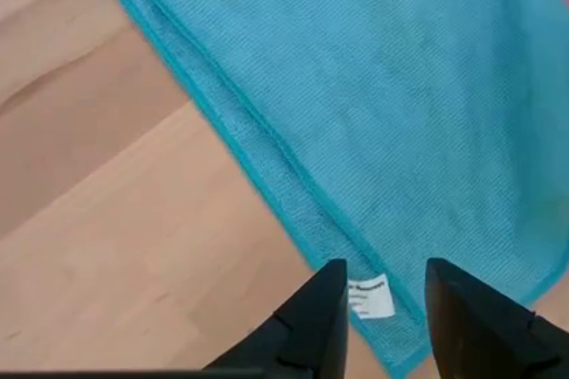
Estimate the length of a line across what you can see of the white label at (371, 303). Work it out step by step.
Physical size: about 2.0 cm
Opposite edges: (367, 280), (374, 318)
Size in pixels = sqrt((374 - 367)^2 + (318 - 280)^2) = 39 px
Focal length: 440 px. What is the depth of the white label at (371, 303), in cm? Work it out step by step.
Depth = focal length * physical size / size in pixels = 440 * 2.0 / 39 = 22.6 cm
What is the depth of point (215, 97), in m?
0.224
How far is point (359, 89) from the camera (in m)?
0.238
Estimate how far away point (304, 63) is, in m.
0.234
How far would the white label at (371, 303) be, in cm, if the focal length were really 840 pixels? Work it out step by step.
Depth = focal length * physical size / size in pixels = 840 * 2.0 / 39 = 43.1 cm
